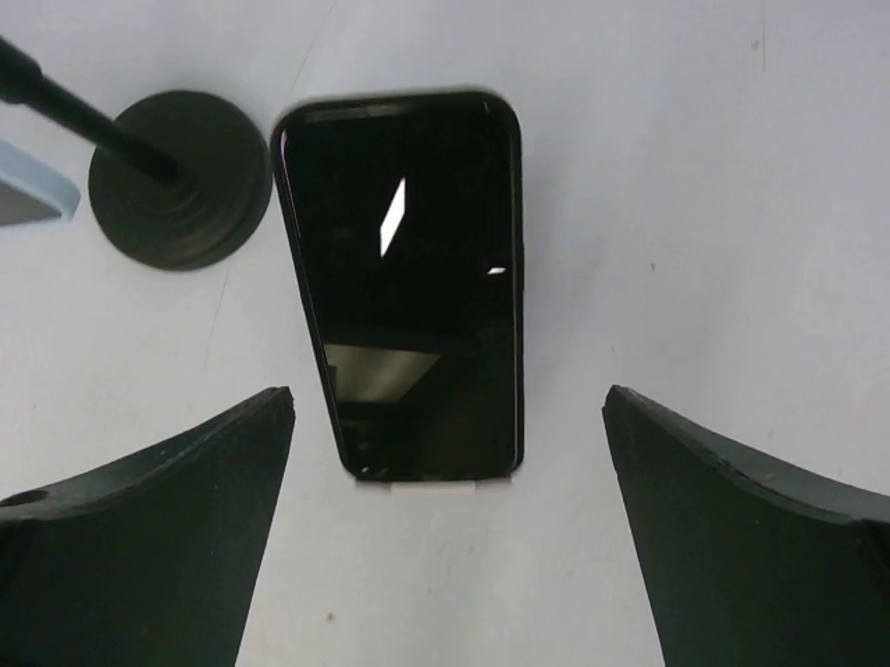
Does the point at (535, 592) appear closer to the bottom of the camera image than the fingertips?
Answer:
Yes
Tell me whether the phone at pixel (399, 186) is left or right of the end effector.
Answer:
Left
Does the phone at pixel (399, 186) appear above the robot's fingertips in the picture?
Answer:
Yes
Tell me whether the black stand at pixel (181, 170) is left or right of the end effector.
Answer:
Left
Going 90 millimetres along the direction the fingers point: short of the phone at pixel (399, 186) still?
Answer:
No
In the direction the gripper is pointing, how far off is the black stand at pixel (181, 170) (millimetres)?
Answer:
196 millimetres
